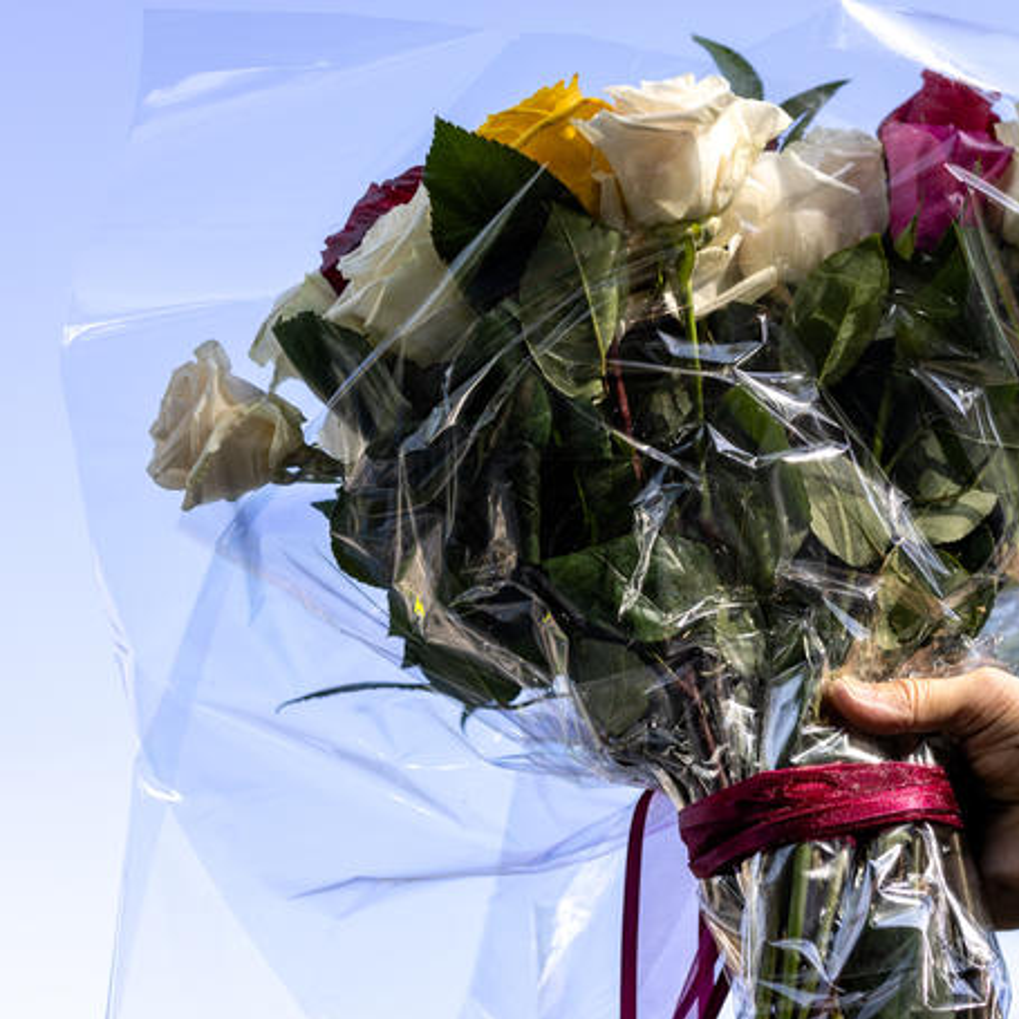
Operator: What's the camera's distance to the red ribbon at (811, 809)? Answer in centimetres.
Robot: approximately 70.0 cm
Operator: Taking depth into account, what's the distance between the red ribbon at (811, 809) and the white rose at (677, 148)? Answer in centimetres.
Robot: approximately 20.7 cm
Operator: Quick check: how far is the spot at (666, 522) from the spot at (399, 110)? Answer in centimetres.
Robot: approximately 18.6 cm
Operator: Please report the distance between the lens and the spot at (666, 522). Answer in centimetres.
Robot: approximately 70.4 cm
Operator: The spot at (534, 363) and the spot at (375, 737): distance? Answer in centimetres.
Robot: approximately 14.6 cm
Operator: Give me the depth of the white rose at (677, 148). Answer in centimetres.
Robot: approximately 69.3 cm
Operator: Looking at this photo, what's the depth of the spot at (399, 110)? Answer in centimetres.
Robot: approximately 77.8 cm
